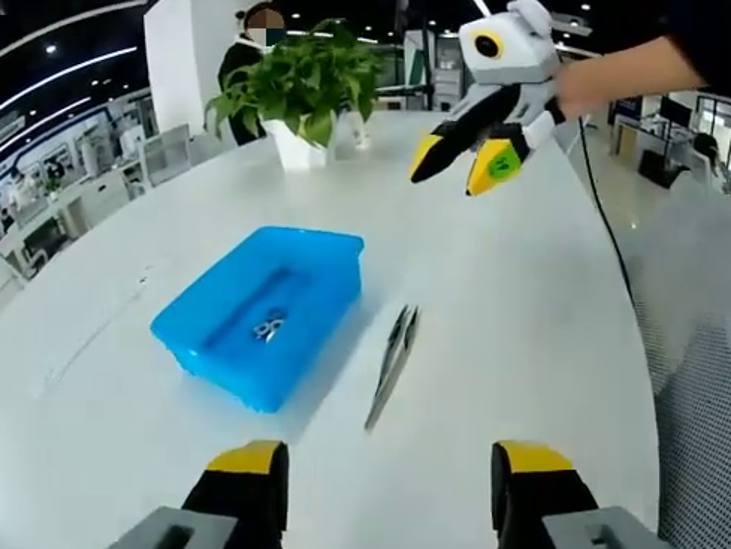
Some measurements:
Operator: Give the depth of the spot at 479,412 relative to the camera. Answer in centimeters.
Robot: Approx. 18 centimeters
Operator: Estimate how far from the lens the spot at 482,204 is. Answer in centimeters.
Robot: Approx. 45 centimeters
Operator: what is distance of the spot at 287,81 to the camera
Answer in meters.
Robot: Approx. 0.51 meters
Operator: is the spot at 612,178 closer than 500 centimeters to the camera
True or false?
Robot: True
